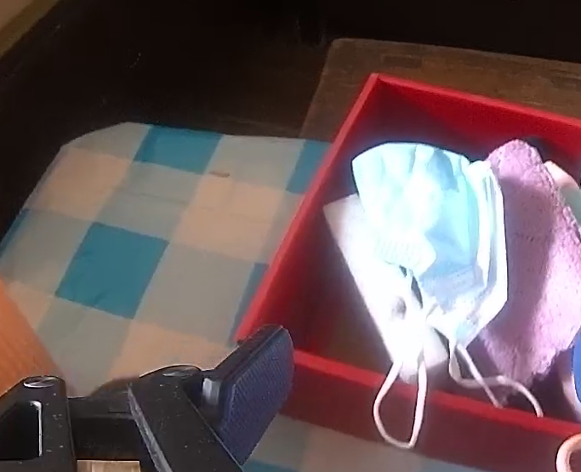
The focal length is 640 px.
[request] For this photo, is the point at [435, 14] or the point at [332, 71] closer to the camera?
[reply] I'd say the point at [332, 71].
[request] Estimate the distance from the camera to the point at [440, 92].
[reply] Estimated at 33.8 cm.
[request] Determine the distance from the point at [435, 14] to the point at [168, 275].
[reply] Roughly 58.5 cm in a straight line.
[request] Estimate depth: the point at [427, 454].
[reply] 27.6 cm, roughly.
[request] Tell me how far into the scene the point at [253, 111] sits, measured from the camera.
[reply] The depth is 78.2 cm.
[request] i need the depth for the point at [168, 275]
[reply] Approximately 35.5 cm.
